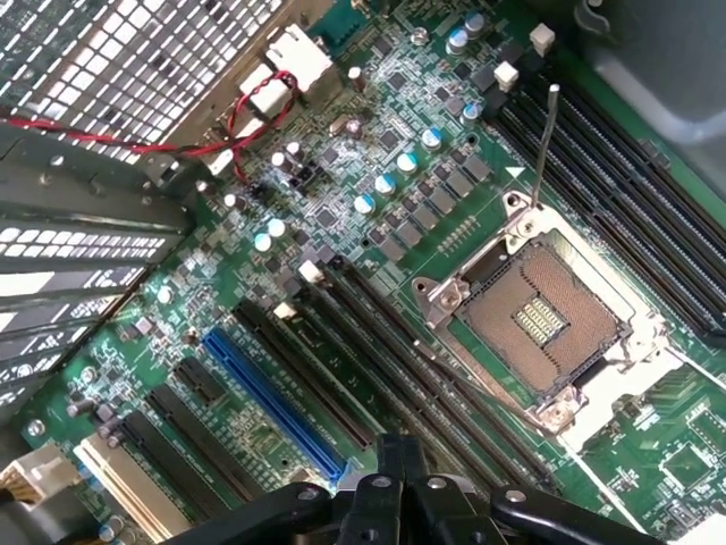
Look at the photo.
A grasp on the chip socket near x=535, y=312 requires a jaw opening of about 2.3 inches.
